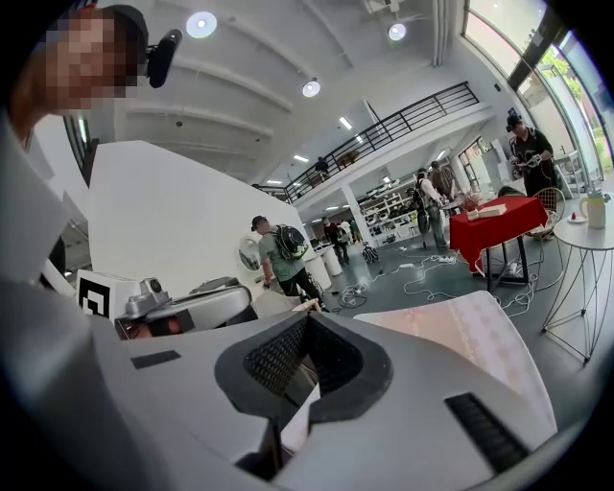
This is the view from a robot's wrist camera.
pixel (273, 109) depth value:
4.25 m
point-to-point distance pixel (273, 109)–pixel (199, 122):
2.71 m
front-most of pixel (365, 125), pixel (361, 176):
pixel (361, 176)
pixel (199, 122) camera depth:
3.41 m
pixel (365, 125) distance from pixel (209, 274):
8.02 m
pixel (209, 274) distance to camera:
1.78 m
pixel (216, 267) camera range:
1.89 m
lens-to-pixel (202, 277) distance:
1.70 m
